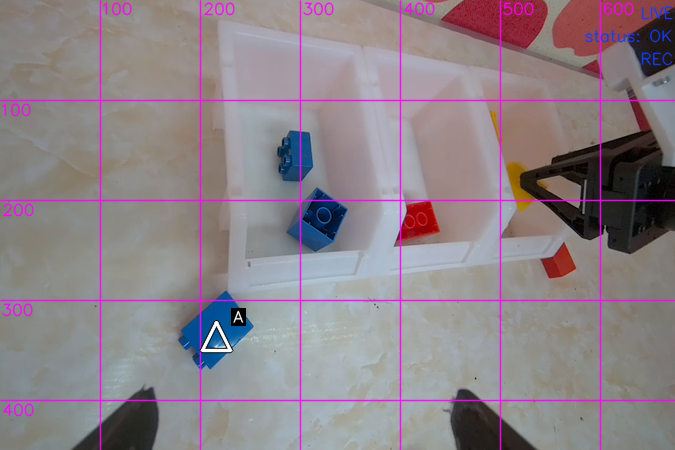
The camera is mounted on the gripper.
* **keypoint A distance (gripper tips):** 14 centimeters.
